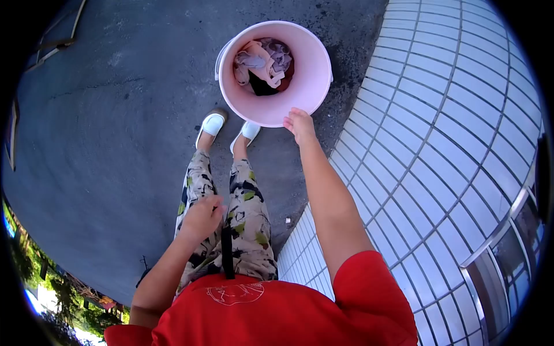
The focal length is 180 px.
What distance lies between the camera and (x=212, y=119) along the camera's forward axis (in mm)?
772

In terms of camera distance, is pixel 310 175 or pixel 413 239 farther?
pixel 413 239

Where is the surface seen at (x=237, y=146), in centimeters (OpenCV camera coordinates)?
(-18.8, -15.3, 83.1)

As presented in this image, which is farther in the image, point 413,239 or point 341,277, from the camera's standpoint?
point 413,239

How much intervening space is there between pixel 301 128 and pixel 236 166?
41.0cm

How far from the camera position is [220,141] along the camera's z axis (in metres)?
0.90

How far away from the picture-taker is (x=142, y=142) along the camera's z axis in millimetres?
789

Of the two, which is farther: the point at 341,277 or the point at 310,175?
the point at 310,175

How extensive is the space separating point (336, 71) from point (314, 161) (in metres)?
0.67

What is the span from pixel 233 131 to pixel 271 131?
0.20 m

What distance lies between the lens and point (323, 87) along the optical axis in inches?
20.30

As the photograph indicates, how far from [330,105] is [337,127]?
151mm

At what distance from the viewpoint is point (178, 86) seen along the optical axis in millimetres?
677

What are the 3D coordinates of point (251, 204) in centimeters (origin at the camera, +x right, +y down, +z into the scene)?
(-8.9, 9.2, 61.1)

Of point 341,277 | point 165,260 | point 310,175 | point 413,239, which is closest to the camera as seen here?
point 341,277

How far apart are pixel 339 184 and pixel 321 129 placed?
713 millimetres

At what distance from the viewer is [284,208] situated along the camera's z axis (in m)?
1.34

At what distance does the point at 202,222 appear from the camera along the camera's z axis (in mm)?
312

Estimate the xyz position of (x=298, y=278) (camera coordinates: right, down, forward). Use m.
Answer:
(0.191, 0.893, 1.402)

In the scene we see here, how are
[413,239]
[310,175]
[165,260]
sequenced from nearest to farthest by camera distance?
[165,260]
[310,175]
[413,239]

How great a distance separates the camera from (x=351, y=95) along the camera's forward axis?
854mm

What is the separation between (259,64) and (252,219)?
21.88 inches

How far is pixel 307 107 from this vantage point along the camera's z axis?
1.948 feet
